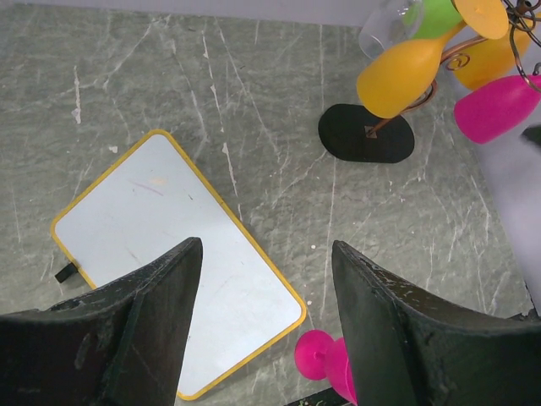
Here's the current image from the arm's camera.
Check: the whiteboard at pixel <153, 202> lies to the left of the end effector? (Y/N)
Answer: Y
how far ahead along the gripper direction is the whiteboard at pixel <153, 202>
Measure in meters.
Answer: roughly 0.18 m
